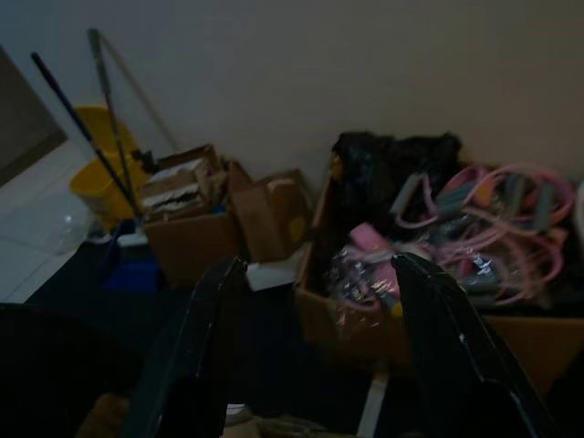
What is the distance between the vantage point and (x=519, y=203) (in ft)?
2.174

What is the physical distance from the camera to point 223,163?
1089mm

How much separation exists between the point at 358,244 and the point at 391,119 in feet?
1.075

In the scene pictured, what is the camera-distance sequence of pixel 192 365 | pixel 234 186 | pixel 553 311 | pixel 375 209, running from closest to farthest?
pixel 192 365 → pixel 553 311 → pixel 375 209 → pixel 234 186

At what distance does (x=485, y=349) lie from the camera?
0.228 ft

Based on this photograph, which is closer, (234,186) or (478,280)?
(478,280)

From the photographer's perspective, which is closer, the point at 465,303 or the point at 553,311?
the point at 465,303

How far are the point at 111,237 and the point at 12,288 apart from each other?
0.402m

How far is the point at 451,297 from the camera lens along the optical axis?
0.081 meters

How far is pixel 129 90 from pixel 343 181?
72.4 centimetres

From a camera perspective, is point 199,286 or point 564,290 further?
point 564,290

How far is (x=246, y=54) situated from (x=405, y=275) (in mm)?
867

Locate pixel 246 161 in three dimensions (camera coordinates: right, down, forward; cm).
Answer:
(-15.2, -16.8, 111.7)

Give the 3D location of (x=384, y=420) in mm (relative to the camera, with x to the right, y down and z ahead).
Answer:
(184, 428, 780)

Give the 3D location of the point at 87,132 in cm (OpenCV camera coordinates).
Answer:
(-60.1, -24.3, 105.3)

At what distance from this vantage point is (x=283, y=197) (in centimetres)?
95.4

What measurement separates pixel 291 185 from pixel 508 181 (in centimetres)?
50.0

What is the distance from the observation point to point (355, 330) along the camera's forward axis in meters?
0.603

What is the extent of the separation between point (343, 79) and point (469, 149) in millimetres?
317

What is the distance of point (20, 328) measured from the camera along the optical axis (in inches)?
13.74

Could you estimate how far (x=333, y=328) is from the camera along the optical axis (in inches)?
27.32

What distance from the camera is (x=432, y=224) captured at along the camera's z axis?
69.9cm

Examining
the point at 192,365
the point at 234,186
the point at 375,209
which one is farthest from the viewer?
the point at 234,186
